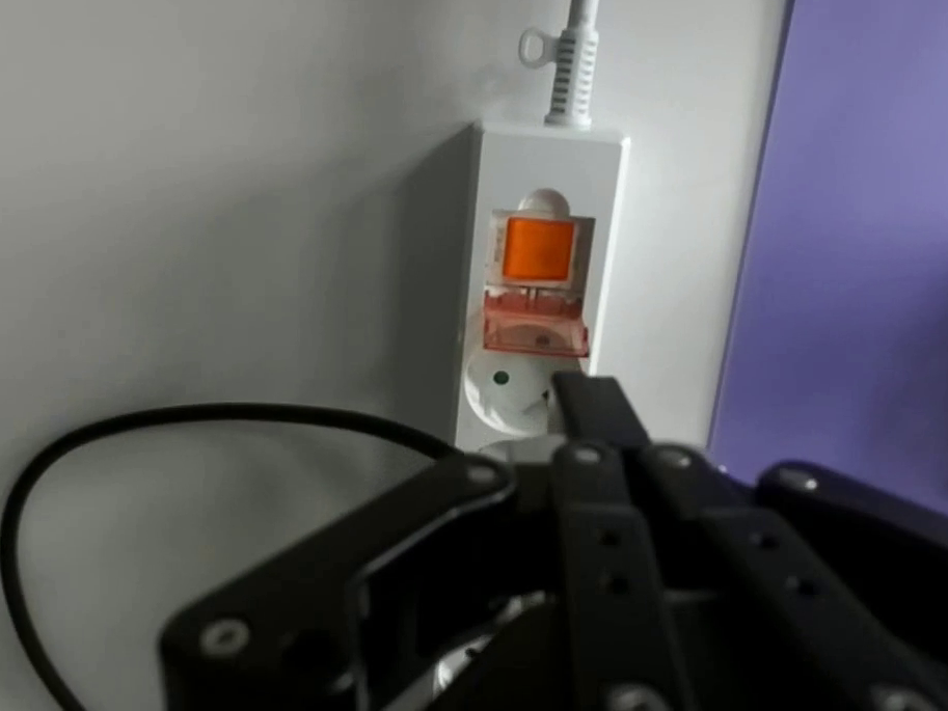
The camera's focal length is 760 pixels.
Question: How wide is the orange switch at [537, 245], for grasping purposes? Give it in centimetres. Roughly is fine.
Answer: 2 centimetres

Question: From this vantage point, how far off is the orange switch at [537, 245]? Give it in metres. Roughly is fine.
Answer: 0.25 metres

